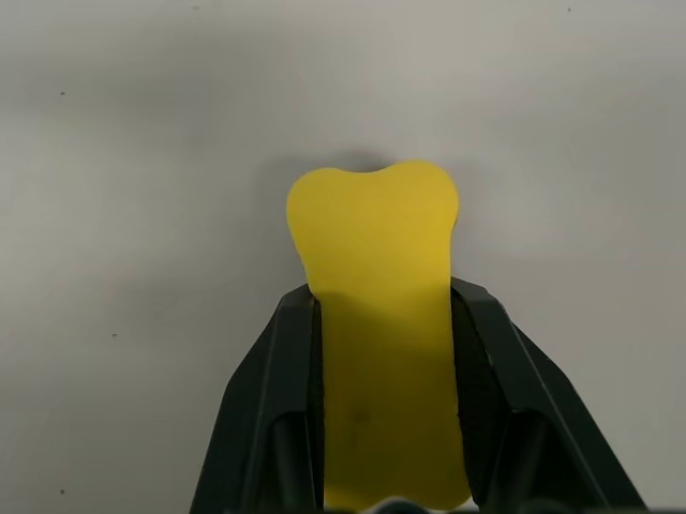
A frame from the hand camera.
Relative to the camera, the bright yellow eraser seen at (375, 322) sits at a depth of 82 millimeters.
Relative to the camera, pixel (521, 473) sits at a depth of 64 millimeters.
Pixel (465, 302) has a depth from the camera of 79 millimeters.
